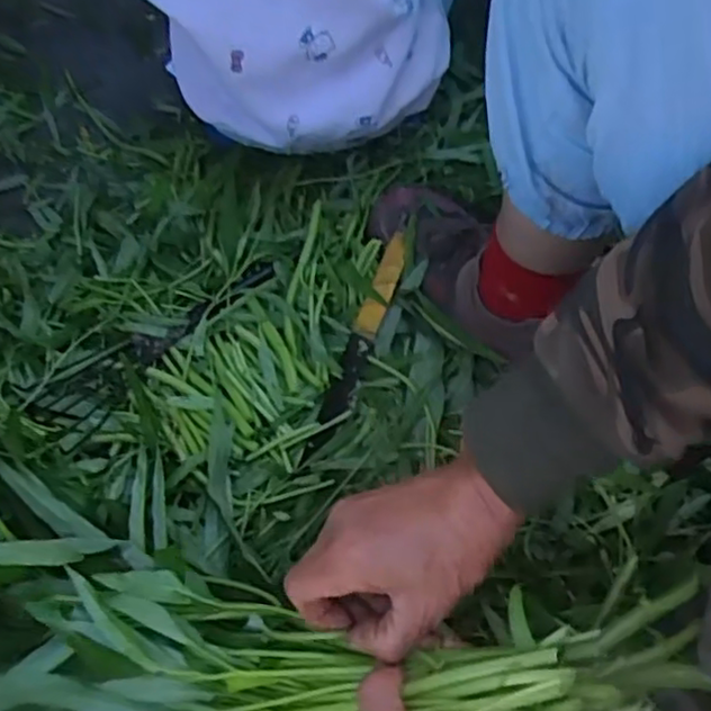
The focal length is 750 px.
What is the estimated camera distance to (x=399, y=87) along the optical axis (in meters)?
0.659

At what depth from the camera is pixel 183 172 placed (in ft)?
2.575

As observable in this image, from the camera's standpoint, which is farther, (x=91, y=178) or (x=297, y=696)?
(x=91, y=178)

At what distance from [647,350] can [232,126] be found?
0.479 m

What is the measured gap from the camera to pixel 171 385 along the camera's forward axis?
65.8cm

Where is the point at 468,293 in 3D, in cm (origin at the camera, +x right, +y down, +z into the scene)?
(9.6, -5.3, 63.5)

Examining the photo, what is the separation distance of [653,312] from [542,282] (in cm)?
24.8

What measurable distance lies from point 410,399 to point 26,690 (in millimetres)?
347

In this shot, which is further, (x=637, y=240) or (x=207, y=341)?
(x=207, y=341)

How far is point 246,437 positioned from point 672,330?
380mm

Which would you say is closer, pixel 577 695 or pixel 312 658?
pixel 577 695

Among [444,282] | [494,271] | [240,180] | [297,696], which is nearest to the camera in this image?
[297,696]

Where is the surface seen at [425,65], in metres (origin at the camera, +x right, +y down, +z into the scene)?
(0.063, -0.261, 0.675)

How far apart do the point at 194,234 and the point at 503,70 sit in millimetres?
420

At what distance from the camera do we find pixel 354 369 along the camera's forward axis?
655 mm

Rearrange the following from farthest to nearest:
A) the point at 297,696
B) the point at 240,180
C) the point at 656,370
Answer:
1. the point at 240,180
2. the point at 297,696
3. the point at 656,370

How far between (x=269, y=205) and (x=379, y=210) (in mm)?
117

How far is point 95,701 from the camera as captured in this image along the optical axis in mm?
482

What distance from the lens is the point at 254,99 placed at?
24.66 inches

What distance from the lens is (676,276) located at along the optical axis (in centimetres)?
32.2

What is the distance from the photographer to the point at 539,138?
0.421 meters

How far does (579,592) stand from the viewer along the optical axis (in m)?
0.583

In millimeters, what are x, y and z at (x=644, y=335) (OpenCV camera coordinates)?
(123, -8, 319)
